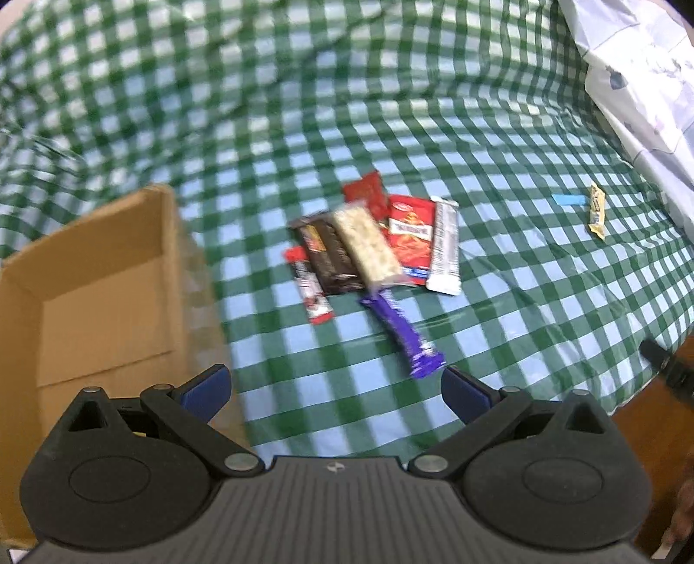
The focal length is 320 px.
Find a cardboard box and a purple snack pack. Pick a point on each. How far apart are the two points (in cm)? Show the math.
Cardboard box: at (107, 302), depth ~ 32.7 cm
Purple snack pack: at (425, 359), depth ~ 29.6 cm
Offset across the image ~ 37.4 cm
Depth offset = 32.7 - 29.6 = 3.1 cm
Distance = sqrt(offset across the image**2 + depth offset**2) = sqrt(37.4**2 + 3.1**2) = 37.5 cm
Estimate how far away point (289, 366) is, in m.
0.32
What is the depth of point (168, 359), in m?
0.30
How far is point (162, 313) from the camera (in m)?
0.32
